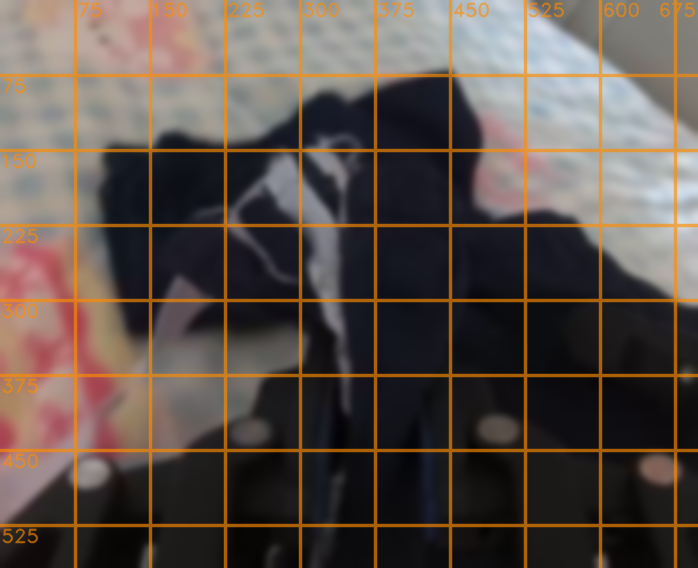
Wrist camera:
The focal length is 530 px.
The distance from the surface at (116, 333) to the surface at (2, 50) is 213 millimeters.
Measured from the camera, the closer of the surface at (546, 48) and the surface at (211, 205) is the surface at (211, 205).
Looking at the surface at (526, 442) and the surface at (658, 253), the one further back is the surface at (658, 253).
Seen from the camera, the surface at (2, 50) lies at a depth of 267 millimeters.
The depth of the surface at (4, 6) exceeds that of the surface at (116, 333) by 65 millimeters.
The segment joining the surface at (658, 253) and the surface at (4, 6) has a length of 492 millimeters.
